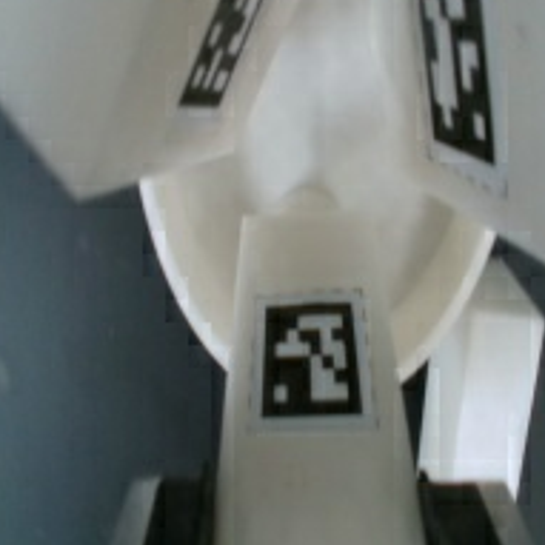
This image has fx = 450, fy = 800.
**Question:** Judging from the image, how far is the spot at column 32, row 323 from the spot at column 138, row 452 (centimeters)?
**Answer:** ~4.7 cm

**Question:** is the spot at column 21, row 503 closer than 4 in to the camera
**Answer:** Nope

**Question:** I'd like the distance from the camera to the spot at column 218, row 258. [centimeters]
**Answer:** ~13.7 cm

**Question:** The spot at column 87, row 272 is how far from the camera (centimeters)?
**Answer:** ~16.3 cm

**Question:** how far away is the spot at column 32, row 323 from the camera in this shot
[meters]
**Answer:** ~0.169 m

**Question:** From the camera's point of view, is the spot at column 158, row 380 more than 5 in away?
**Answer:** Yep

